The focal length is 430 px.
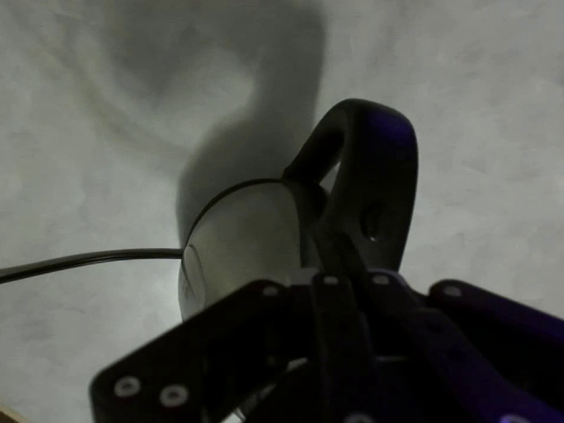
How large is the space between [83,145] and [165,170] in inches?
3.02

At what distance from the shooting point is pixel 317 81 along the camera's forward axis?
1.336 ft

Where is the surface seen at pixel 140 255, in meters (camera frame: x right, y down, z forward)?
(-0.136, 0.043, 0.406)

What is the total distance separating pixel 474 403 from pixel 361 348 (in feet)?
0.08

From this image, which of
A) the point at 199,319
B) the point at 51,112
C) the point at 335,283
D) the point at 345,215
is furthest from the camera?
the point at 51,112

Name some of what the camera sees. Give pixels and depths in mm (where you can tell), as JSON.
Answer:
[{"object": "electric kettle", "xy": [244, 234]}, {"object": "grey table", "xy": [513, 246], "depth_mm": 463}]

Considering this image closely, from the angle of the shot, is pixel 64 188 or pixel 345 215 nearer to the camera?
pixel 345 215

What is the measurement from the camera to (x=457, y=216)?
44.9 centimetres

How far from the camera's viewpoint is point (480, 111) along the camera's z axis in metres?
0.43

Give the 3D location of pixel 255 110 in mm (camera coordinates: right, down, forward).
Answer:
(-25, -95, 403)

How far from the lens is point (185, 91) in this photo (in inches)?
15.39

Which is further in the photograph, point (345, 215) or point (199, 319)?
point (345, 215)

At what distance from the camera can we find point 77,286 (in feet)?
1.33

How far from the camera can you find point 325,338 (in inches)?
3.72

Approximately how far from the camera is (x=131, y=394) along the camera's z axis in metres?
0.08

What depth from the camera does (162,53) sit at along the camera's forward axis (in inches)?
15.07

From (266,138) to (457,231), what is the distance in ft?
0.71

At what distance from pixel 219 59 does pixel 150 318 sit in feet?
0.84
